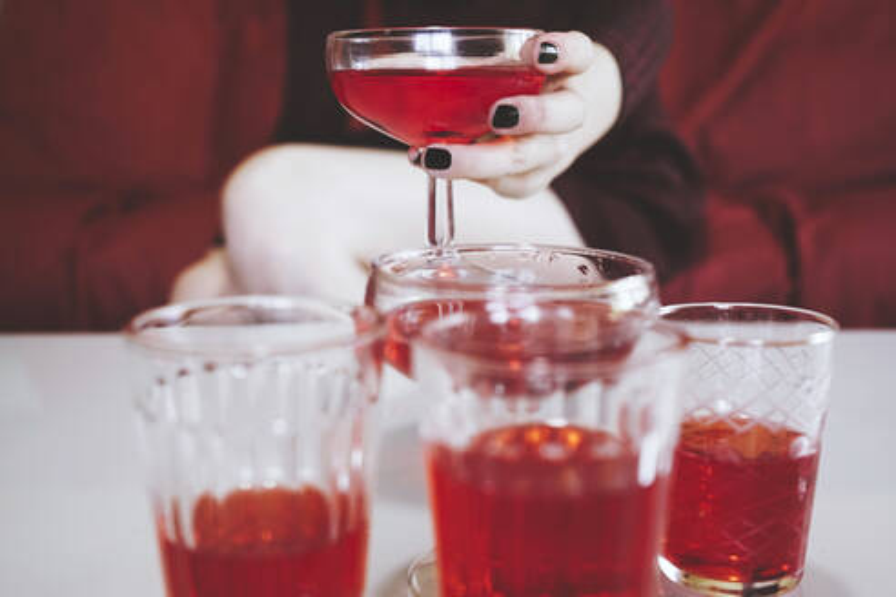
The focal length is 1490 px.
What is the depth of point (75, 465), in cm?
62.9
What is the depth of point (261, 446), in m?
0.461
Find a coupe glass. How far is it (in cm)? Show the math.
Position in the image: (430, 90)
Opposite edges: (328, 71), (536, 93)
Size in the image = sqrt((536 - 328)^2 + (93 - 71)^2) = 209 px
Actual size ≈ 9.2 cm
Depth = focal length * actual size / size in the image = 1490 * 9.2 / 209 = 65.6 cm
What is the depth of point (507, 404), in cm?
44.3
